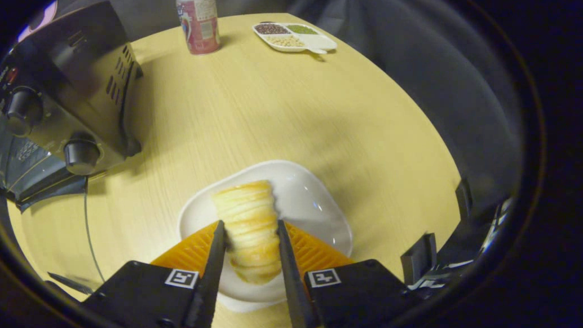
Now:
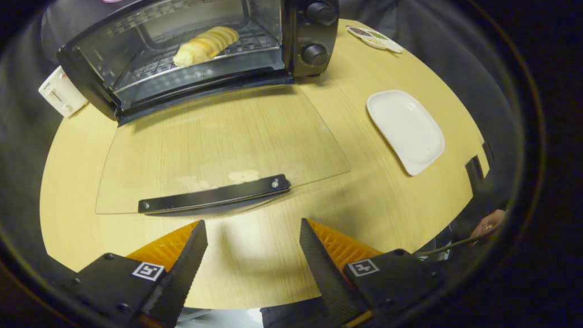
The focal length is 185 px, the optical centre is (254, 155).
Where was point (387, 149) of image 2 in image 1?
hidden
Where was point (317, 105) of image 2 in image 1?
[121, 209]
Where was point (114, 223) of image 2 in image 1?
out of view
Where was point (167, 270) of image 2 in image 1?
on the gripper
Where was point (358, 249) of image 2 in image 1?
on the gripper
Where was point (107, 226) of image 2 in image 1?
out of view
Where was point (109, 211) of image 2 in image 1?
out of view
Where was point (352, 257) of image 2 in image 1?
on the gripper
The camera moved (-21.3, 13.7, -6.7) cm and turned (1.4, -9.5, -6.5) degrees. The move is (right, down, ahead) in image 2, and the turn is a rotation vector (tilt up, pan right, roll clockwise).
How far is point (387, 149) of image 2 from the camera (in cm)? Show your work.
Same point in image 1: hidden, so can't triangulate
Estimated depth ≈ 19.6 cm
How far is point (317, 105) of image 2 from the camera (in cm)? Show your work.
Same point in image 1: (121, 209)
Lens distortion: too large to triangulate
Estimated depth ≈ 24.2 cm
